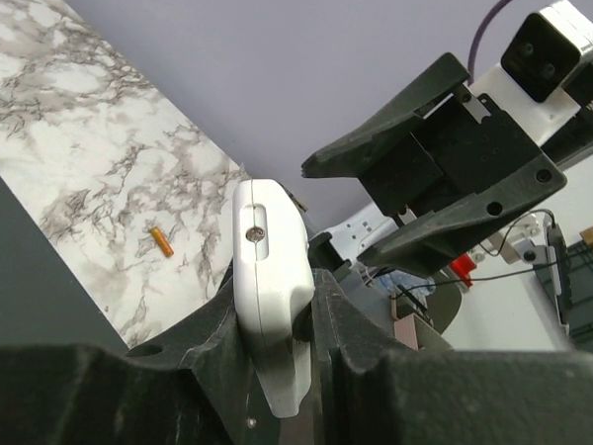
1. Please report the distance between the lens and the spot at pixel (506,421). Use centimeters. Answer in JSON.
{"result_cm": 3.0}
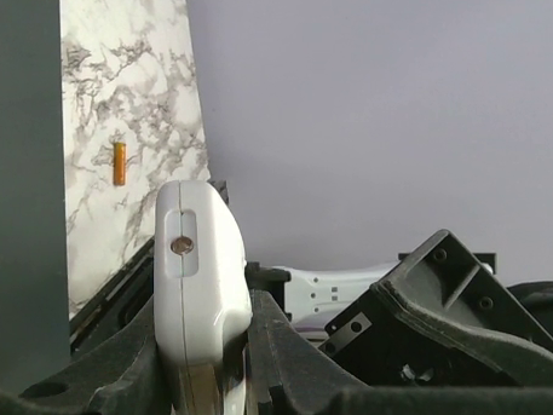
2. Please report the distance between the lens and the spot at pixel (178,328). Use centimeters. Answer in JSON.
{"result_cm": 9.2}
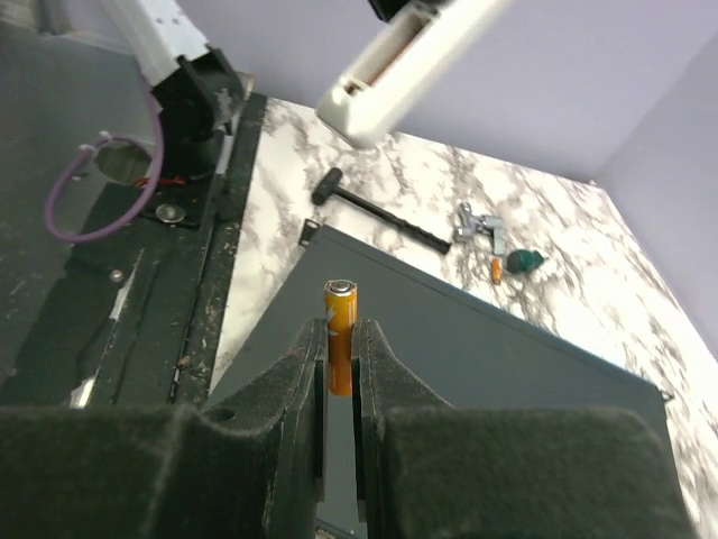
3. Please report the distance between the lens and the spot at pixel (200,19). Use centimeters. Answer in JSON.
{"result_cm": 68.9}
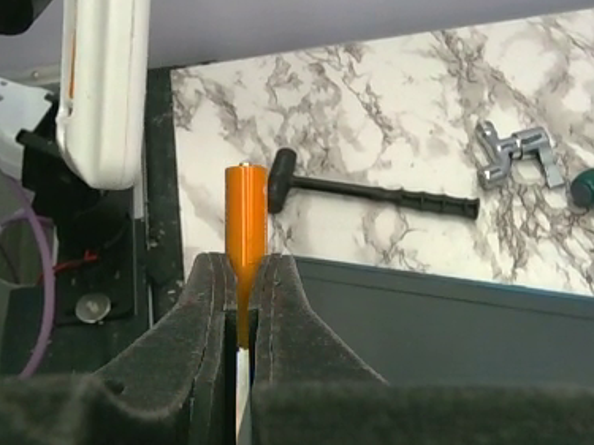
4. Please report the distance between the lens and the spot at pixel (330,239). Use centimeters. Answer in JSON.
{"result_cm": 58.3}
